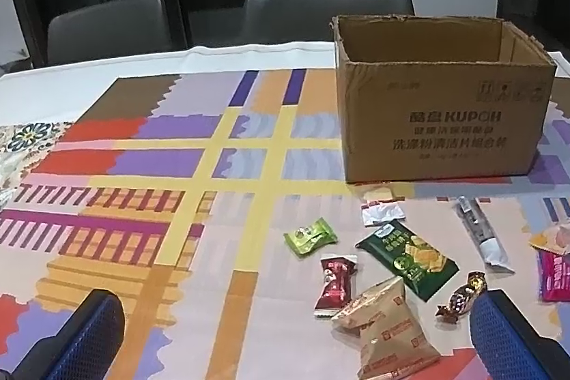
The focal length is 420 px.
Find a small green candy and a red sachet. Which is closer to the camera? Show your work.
Small green candy: pixel (309, 237), depth ≈ 40.9 cm
Red sachet: pixel (334, 285), depth ≈ 35.2 cm
Compare the depths: 35.2 < 40.9
Closer: red sachet
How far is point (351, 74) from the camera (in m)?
0.39
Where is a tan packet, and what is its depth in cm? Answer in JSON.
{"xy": [384, 335], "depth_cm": 29.3}
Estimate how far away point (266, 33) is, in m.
0.88
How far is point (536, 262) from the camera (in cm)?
36.5
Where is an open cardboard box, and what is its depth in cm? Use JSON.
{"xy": [442, 106], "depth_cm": 41.0}
